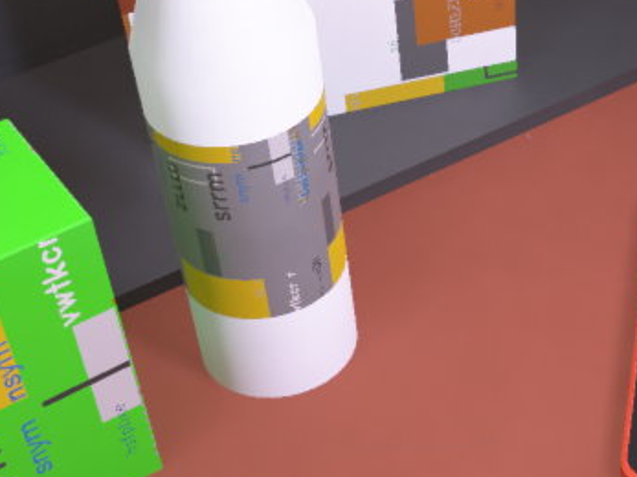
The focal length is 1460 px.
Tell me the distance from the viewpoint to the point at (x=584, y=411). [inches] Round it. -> 20 inches.
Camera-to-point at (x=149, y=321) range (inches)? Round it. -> 23 inches.
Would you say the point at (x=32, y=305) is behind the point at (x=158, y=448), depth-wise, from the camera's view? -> No.
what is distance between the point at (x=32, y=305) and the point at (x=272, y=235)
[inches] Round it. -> 3 inches.
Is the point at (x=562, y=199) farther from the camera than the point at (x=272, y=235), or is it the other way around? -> The point at (x=562, y=199).
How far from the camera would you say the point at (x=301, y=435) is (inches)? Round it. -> 21 inches.
